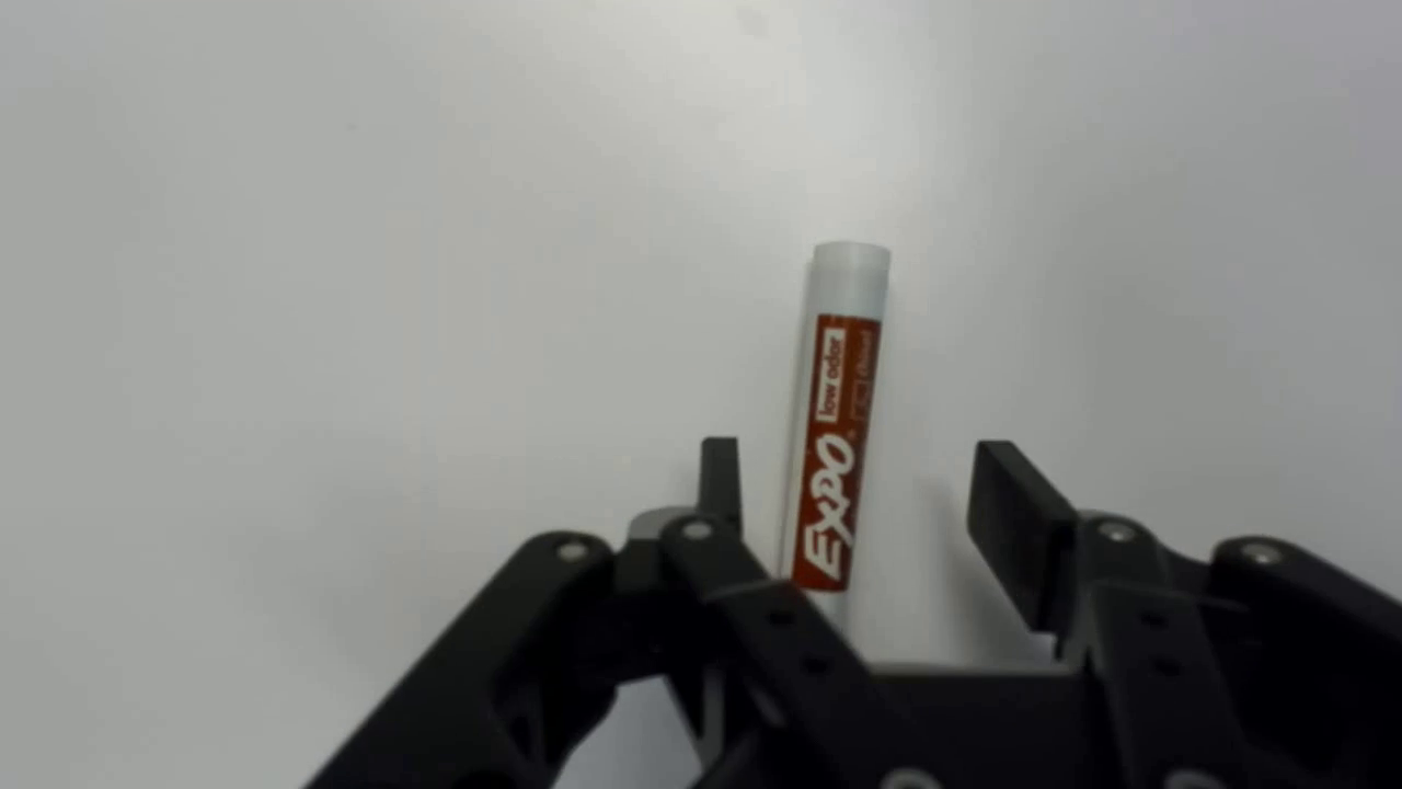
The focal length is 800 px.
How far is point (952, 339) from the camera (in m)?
0.193
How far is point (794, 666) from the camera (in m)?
0.088
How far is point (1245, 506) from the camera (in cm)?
18.9
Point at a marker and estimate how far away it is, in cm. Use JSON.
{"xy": [845, 310], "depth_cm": 17.6}
